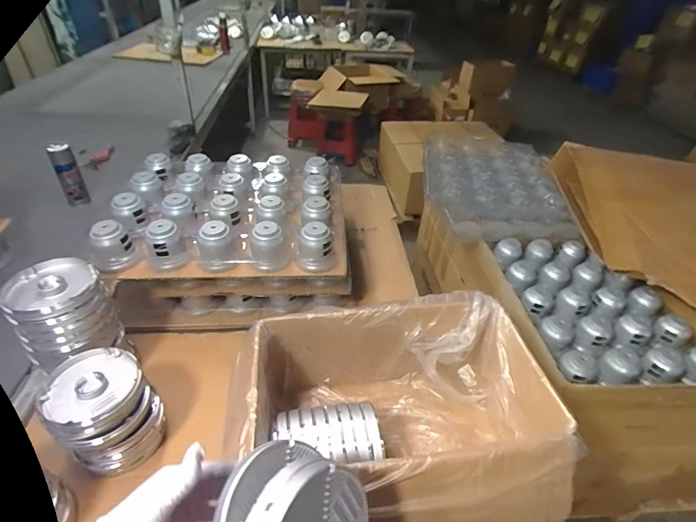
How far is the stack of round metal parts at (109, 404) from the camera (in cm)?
65.1
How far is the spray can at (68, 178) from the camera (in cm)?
119.6
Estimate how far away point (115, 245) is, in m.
0.749
